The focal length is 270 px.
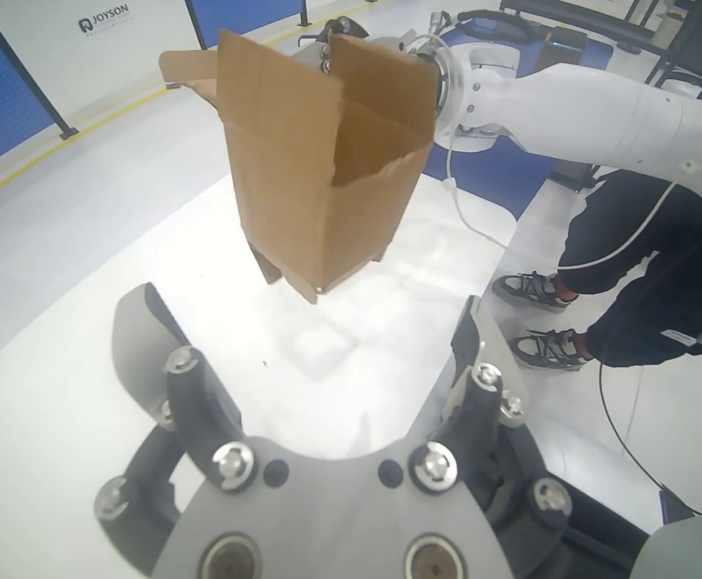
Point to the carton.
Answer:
(319, 175)

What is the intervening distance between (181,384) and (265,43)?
13.130ft

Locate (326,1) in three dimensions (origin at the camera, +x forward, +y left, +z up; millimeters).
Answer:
(3110, 294, 3603)

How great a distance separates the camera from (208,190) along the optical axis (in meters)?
0.581

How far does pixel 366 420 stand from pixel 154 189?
6.375 feet

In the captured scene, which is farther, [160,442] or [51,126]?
[51,126]

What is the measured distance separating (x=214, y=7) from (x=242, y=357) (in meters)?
3.533

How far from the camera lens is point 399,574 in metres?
0.046

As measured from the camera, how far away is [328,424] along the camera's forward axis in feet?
1.137

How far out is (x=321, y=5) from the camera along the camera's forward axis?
3.090 m

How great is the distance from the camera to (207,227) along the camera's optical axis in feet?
1.714

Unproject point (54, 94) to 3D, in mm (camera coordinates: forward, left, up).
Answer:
(1768, 2354, 1550)

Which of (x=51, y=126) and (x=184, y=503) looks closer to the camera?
(x=184, y=503)

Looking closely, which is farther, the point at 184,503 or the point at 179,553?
the point at 184,503

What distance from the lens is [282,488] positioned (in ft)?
0.183

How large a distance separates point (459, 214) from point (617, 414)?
105.9cm

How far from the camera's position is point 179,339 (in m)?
0.084

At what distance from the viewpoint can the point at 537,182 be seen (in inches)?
21.73
